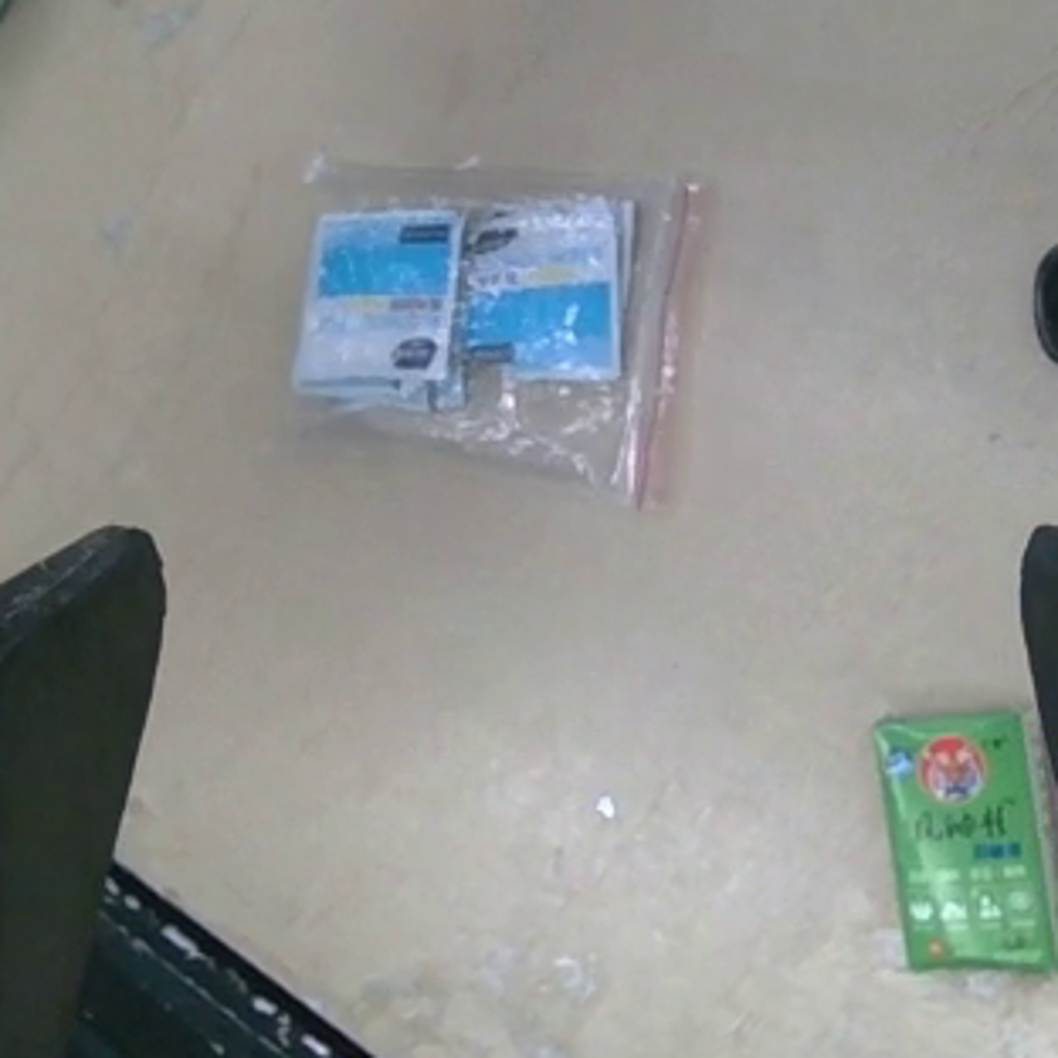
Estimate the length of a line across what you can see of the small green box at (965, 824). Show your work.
Actual span ≈ 5.6 cm
Endpoints: (949, 712), (986, 971)
Span in pixels = √((986 - 949)² + (971 - 712)²) = 262 px
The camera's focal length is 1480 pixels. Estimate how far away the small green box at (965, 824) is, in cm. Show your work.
Depth = focal length × actual span / span in pixels = 1480 × 5.6 / 262 = 31.6 cm
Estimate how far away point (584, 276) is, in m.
0.403
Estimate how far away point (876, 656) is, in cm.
36.1
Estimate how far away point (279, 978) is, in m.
0.428
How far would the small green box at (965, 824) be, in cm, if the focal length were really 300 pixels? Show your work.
Depth = focal length × actual span / span in pixels = 300 × 5.6 / 262 = 6.4 cm
